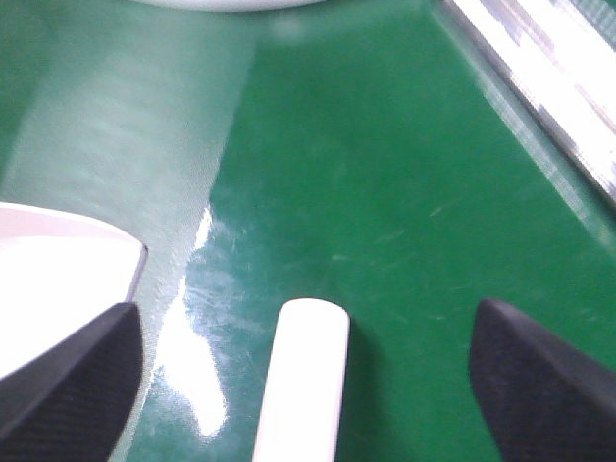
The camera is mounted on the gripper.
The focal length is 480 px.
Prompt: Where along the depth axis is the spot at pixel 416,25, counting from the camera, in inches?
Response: around 15.0 in

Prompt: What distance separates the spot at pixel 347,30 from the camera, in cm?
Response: around 38.2 cm

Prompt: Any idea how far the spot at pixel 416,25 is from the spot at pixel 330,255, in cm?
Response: around 20.2 cm

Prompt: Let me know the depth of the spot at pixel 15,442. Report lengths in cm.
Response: around 6.6 cm

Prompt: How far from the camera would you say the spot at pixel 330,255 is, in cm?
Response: around 32.3 cm

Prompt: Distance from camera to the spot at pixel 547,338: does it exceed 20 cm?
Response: no

